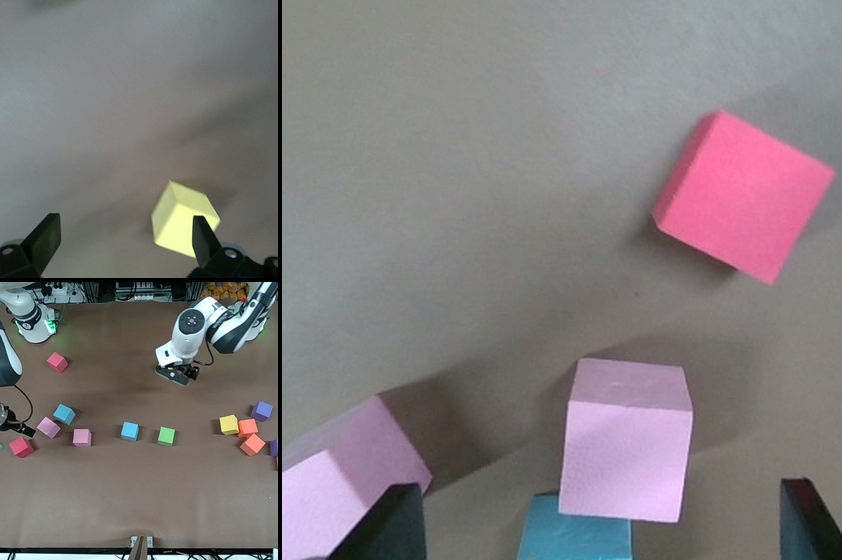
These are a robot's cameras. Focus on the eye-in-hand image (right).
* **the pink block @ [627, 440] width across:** 5.9 cm
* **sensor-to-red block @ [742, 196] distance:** 27.0 cm
